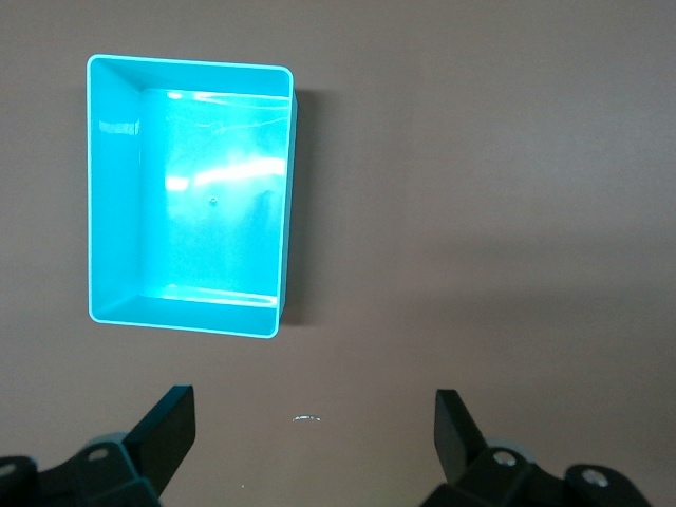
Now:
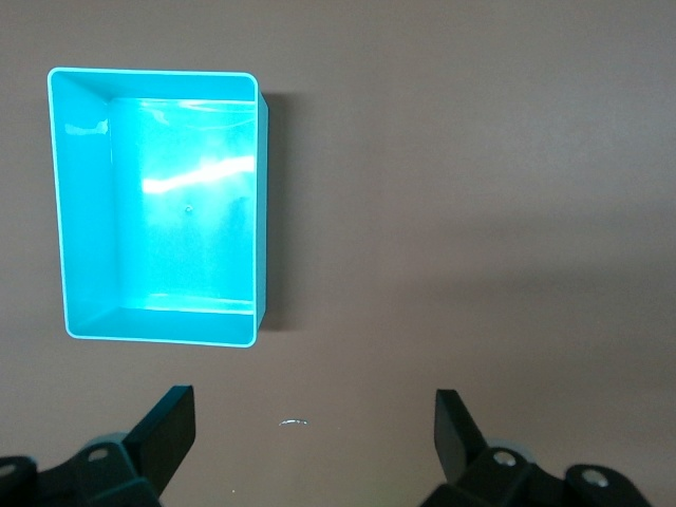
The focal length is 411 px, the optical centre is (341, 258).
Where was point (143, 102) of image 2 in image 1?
[175, 94]
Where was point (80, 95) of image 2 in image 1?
[116, 84]
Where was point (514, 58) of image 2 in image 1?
[543, 65]
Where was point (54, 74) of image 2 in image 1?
[93, 61]
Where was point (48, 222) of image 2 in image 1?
[74, 208]
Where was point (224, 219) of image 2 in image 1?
[248, 212]
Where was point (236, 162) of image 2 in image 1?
[263, 156]
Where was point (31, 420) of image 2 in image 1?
[45, 405]
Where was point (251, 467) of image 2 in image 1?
[262, 462]
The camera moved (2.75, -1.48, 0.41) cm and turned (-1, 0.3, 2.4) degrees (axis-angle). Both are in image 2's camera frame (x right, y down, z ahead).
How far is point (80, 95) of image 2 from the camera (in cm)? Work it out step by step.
Same point in image 1: (116, 84)
Lens distortion: small
With the camera's turn undone = (116, 84) rotated by (1, -0.3, -2.4) degrees = (104, 85)
Parallax in x = 104 − 80 = 24 px
Pixels from centre = 104 − 341 = -237 px
Depth = (focal length × move right − pixels from centre × move ahead) ÷ parallax = (411 × 2.75 − (-237) × 0.41) ÷ 24 = (1130.25 − (-97.17)) ÷ 24 = 1227.42 ÷ 24 = 51.1 cm
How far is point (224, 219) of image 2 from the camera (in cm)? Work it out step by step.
Same point in image 1: (248, 212)
Lens distortion: small
With the camera's turn undone = (248, 212) rotated by (1, -0.3, -2.4) degrees = (244, 209)
Parallax in x = 244 − 224 = 20 px
Pixels from centre = 244 − 341 = -97 px
Depth = (focal length × move right − pixels from centre × move ahead) ÷ parallax = (411 × 2.75 − (-97) × 0.41) ÷ 20 = (1130.25 − (-39.77)) ÷ 20 = 1170.02 ÷ 20 = 58.5 cm
